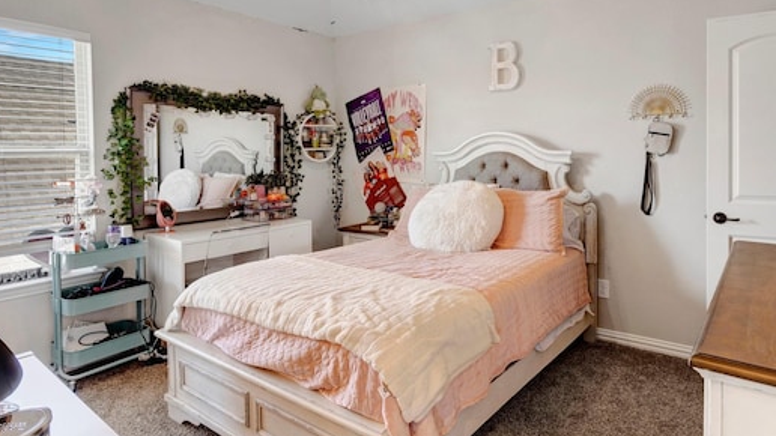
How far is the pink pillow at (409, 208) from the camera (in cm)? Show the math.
Opposite edges: (422, 184), (397, 238)
True span ≈ 42.7 cm
Span in the image = √((422 − 397)² + (238 − 184)²) = 60 px
Focal length ≈ 460 px
Distance = focal length × true span / span in the image = 460 × 42.7 / 60 = 327.4 cm
